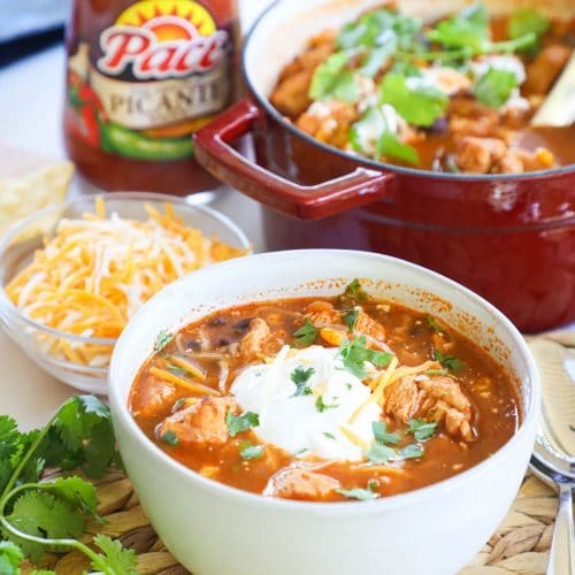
Report the depth value at the cilantro sprig near x=361, y=355. Tell me briefly.
The cilantro sprig near x=361, y=355 sits about 55.9 cm away.
how far away is the pot handle from the camera in this shot
Tell me briefly.
About 62.5 cm.
Tell me the distance from the camera to the shredded cheddar cheese near x=107, y=275. Tell me briefly.
Estimated at 66.5 cm.
